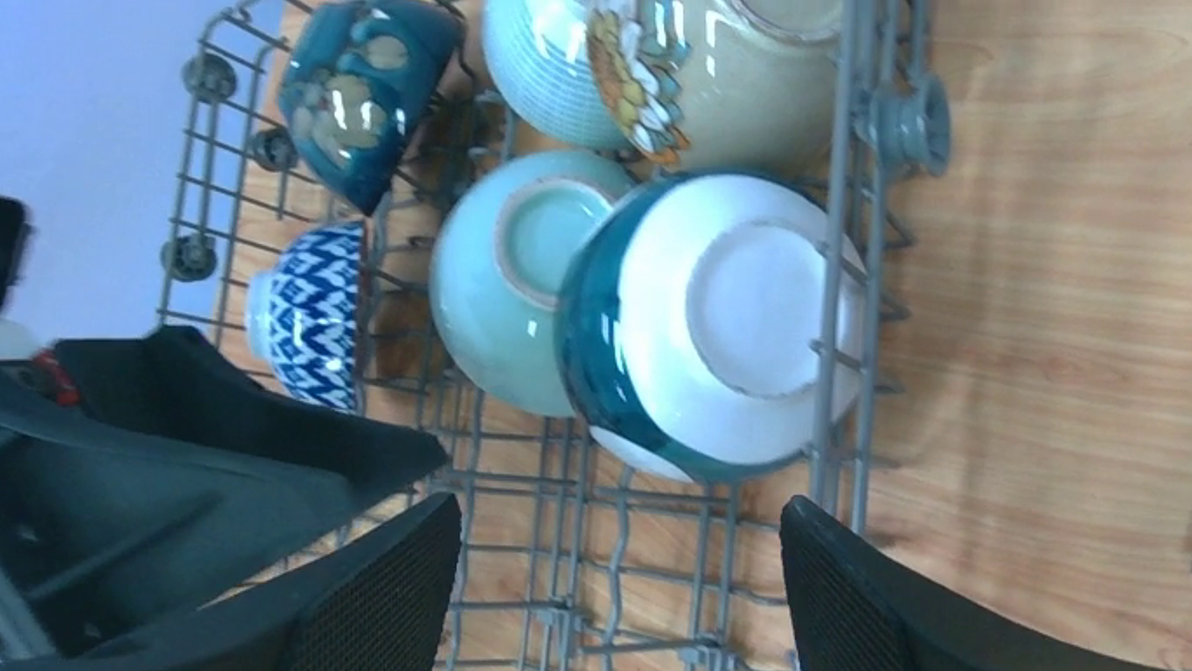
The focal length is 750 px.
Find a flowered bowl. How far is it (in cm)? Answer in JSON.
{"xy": [375, 49], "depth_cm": 36.9}
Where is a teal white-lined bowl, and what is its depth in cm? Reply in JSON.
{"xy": [694, 286], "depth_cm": 22.6}
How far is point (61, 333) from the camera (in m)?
0.595
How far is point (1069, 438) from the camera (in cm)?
25.9
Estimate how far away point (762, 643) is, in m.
0.313
